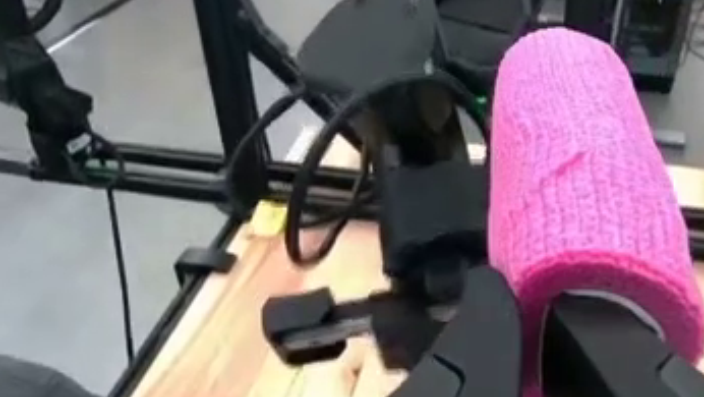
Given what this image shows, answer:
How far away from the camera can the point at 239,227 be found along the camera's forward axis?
77.7 cm

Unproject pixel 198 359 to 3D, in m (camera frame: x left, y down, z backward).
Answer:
(0.135, 0.146, -0.625)

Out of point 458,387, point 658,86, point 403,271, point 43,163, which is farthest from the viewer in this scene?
point 658,86

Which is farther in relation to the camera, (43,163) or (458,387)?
(43,163)

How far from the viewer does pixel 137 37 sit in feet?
10.529

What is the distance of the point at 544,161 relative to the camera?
108 millimetres

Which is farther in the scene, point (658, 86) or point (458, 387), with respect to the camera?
point (658, 86)

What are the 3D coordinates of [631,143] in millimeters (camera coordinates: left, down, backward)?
(-50, -10, -110)

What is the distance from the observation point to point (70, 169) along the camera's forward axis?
84.8 cm

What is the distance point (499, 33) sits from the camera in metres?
0.382

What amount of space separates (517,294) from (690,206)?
72.6 cm

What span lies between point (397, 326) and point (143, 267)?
1.718 m

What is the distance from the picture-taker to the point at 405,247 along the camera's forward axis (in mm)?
314

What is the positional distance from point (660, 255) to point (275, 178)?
746 millimetres

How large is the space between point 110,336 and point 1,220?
0.672 meters

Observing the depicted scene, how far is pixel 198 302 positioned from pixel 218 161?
0.219 metres

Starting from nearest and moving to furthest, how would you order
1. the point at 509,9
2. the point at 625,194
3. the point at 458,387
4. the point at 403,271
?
the point at 458,387, the point at 625,194, the point at 403,271, the point at 509,9

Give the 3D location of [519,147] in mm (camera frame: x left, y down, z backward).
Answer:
(-31, -9, -116)

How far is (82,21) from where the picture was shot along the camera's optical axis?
3382mm

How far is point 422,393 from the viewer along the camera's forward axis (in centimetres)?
6.5

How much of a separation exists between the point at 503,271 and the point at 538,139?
2.9 centimetres

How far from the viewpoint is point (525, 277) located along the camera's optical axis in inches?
3.62
